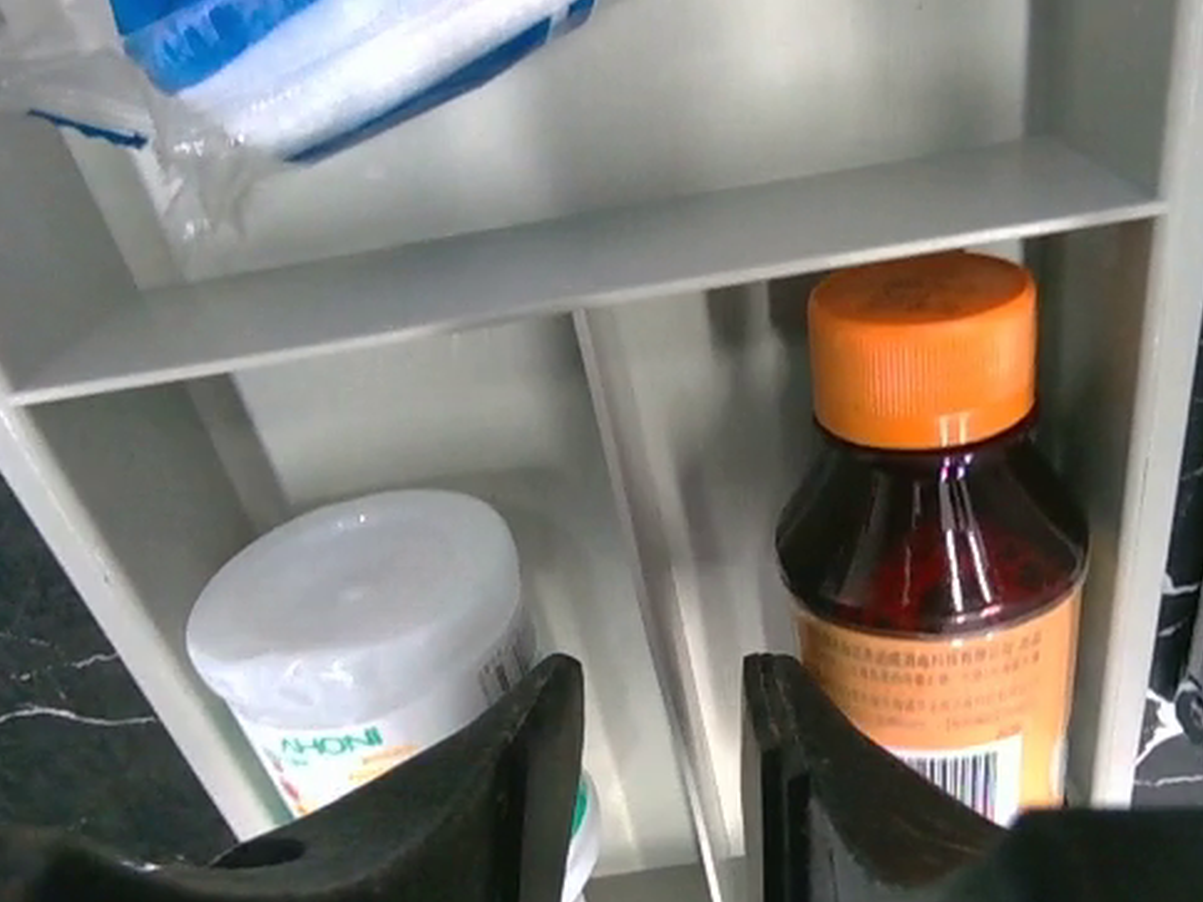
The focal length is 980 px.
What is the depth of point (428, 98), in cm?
10.5
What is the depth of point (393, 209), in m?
0.134
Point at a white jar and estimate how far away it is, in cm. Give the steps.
Location: (366, 627)
Endpoints: (229, 706), (514, 548)
Size in the image = √((514 − 229)² + (706 − 548)²) = 326 px
True size ≈ 4.2 cm
Depth = focal length × true size / size in the image = 980 × 4.2 / 326 = 12.6 cm
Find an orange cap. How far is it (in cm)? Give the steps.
Location: (923, 341)
Endpoints: (811, 350), (1035, 350)
Size in the image = 1035 − 811 = 224 px
True size ≈ 2.7 cm
Depth = focal length × true size / size in the image = 980 × 2.7 / 224 = 11.8 cm
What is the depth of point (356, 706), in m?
0.125
